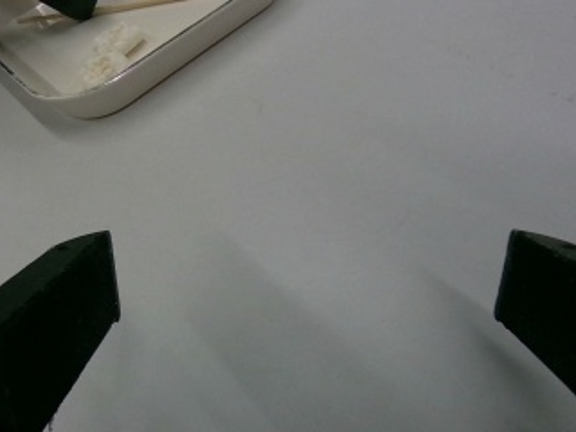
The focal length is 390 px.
Along the viewing direction, how far away is the point at (x=130, y=310)? Use centimetres. Leave out the unit. -> 12.1
Depth-wise, how much farther is the point at (x=63, y=35) than the point at (x=31, y=251)? Use centimetres. Leave out the unit. -> 8.0
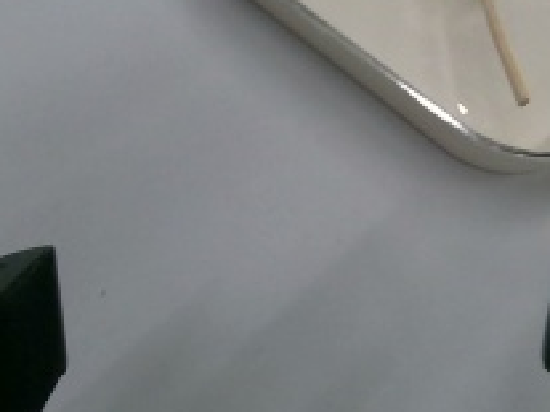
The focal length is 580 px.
Along the viewing direction, how far away is the point at (x=375, y=171)? Use centimetres. Leave out the unit. -> 15.6
Depth-wise, how much farther is the point at (x=354, y=99) than the point at (x=328, y=312)? Use centimetres. Leave out the unit. -> 3.0
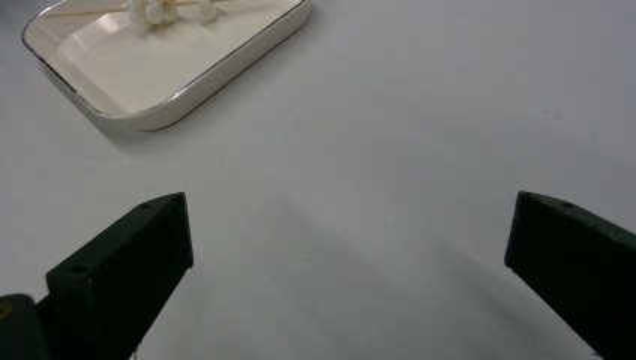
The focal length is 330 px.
Along the viewing direction, how far away is the point at (x=503, y=260)? Use centimetres. Leave out the unit. -> 11.5
Depth-wise, how much farther is the point at (x=27, y=278) than the point at (x=93, y=249)? Use centimetres. Leave out the unit. -> 7.2
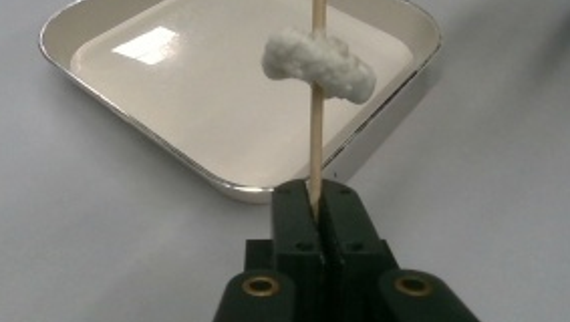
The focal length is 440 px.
Along the viewing direction, how far away is the point at (x=37, y=290)? Use centimetres. Leave out the unit. -> 13.9
